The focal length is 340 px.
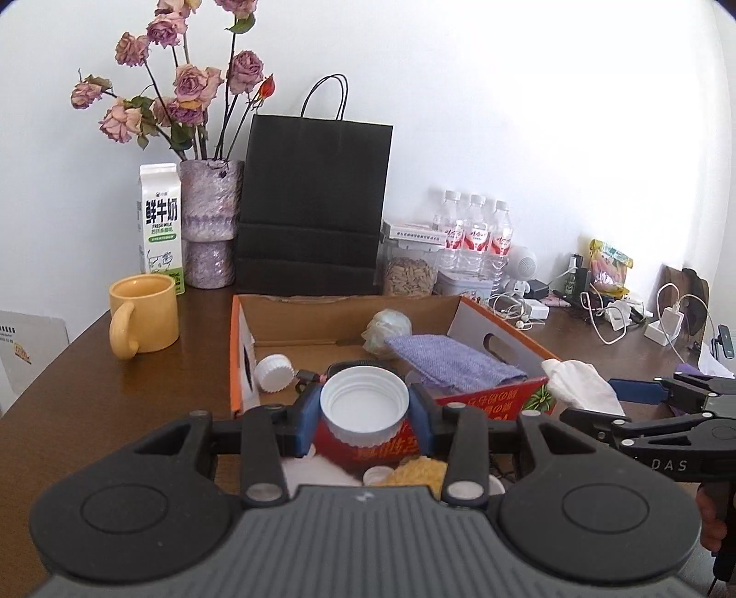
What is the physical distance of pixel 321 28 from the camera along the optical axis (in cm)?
53.5

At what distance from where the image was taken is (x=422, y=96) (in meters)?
0.622

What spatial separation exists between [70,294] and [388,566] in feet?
3.225

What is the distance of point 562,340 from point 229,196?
668 millimetres

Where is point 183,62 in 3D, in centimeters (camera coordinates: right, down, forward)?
(-38.3, -51.3, 50.7)

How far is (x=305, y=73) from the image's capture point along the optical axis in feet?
1.876

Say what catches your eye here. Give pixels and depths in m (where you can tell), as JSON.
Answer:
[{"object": "red-and-orange cardboard box", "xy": [488, 400]}, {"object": "dark wooden counter", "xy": [115, 400], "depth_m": 0.277}, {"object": "folded lilac woven cloth", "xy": [453, 364], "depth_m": 0.336}, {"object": "white ribbed plastic screw cap", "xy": [365, 410], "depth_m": 0.129}, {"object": "pale crumpled plastic ball", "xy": [389, 329], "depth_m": 0.411}]

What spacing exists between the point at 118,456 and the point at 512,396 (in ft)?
0.986

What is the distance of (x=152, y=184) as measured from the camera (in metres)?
0.460

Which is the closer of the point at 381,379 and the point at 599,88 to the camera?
the point at 381,379

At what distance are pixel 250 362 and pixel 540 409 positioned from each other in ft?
1.023

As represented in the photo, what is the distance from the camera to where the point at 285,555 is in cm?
4.2

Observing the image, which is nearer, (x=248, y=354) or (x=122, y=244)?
(x=248, y=354)

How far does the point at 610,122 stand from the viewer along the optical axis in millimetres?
681

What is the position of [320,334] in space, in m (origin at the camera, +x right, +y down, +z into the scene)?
(-0.060, 0.036, 0.453)

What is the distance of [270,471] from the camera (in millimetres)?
65

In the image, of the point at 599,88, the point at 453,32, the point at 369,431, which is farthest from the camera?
the point at 599,88

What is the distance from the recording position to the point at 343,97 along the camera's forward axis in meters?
0.573
